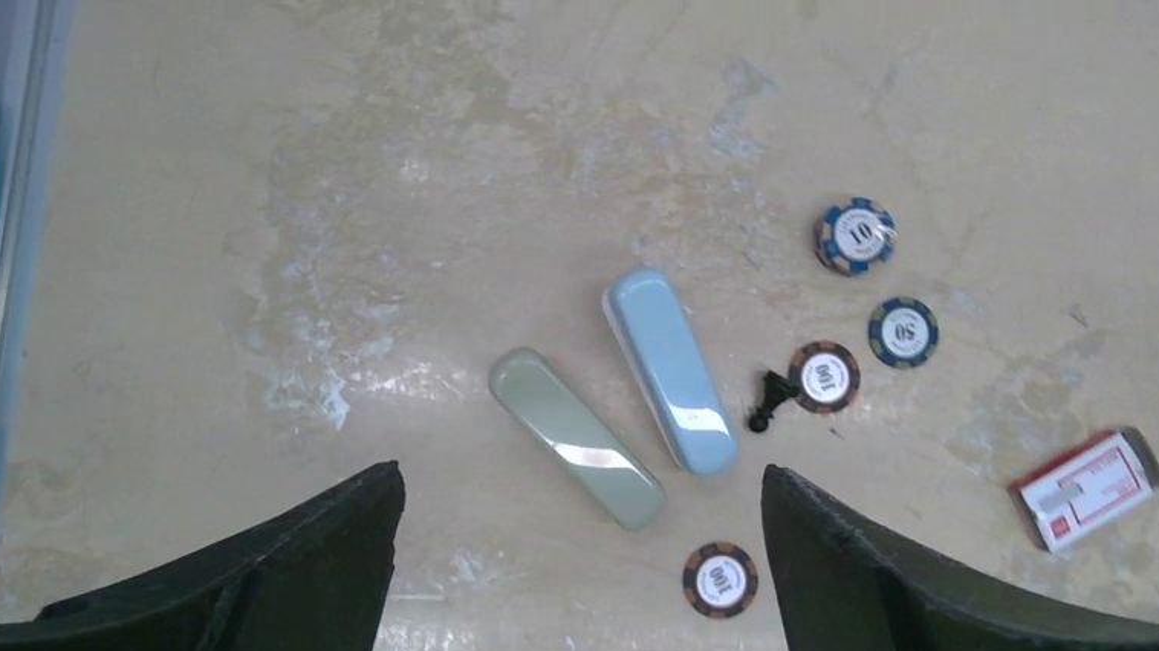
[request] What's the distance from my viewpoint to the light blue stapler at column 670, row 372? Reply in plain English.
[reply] Somewhere near 30.2 cm.
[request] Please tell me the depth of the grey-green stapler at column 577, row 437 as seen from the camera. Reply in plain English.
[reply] 29.6 cm or so.
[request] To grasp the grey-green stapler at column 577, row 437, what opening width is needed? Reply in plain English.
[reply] About 2.5 cm across.
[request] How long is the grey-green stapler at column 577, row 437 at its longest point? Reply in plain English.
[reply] About 10.3 cm, I think.
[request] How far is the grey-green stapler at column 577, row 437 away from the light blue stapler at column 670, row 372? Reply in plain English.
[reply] Around 5.2 cm, point to point.
